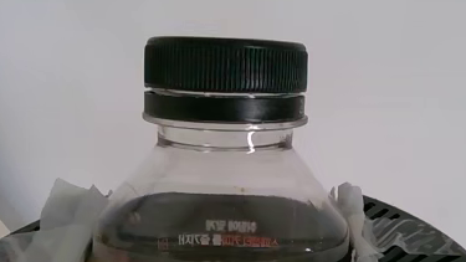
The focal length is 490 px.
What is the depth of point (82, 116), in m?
0.549
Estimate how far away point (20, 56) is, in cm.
48.5
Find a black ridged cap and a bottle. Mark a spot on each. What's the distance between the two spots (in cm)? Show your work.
Black ridged cap: pixel (183, 63), depth ≈ 9.7 cm
Bottle: pixel (219, 260), depth ≈ 9.0 cm
Difference in the image plane ≈ 3.9 cm
Depth difference = 9.7 - 9.0 = 0.7 cm
Total distance = √(difference in the image plane² + depth difference²) = √(3.9² + 0.7²) = 4.0 cm
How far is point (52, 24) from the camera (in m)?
0.454
